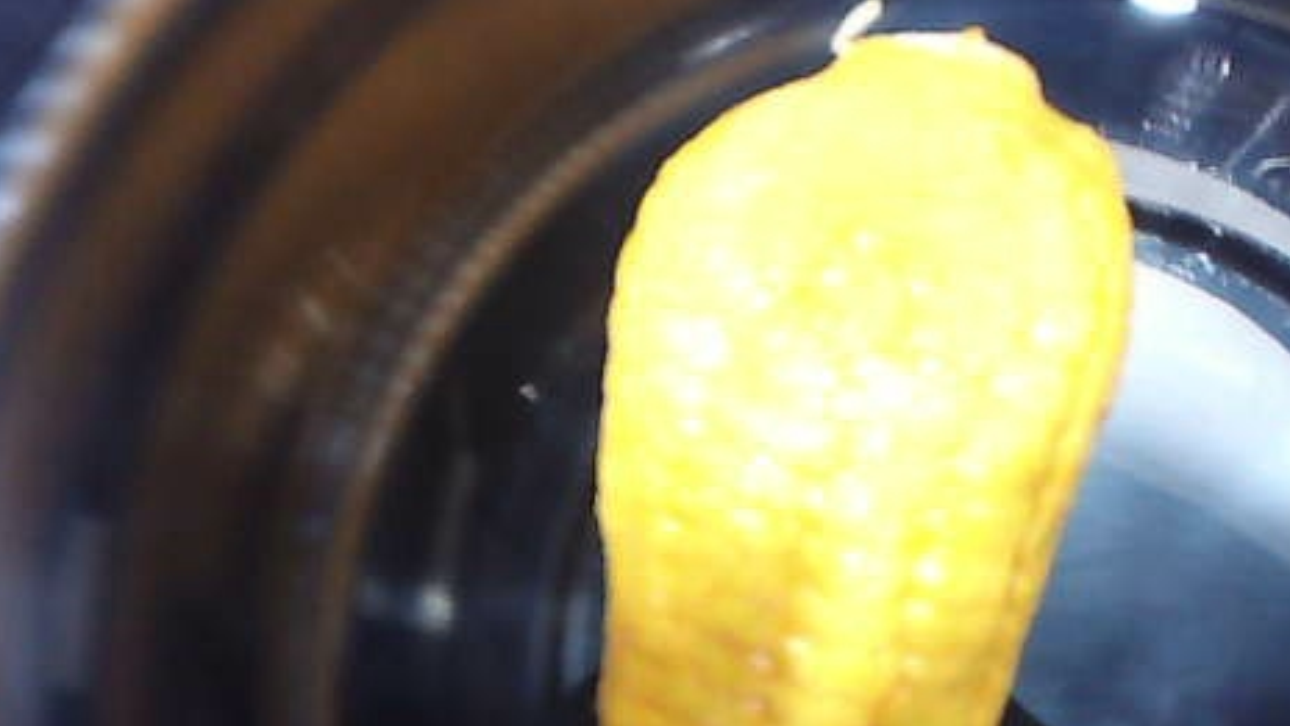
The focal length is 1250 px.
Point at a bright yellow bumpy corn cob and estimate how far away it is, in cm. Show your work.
Location: (849, 579)
Opposite edges: (605, 566), (1037, 599)
Span in the image = sqrt((1037 - 605)^2 + (599 - 566)^2) = 433 px
Real span ≈ 3.3 cm
Distance from the camera = focal length * real span / span in the image = 1250 * 3.3 / 433 = 9.5 cm
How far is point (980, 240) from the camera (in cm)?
8.8
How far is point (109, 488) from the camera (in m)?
0.126
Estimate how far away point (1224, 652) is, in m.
0.187
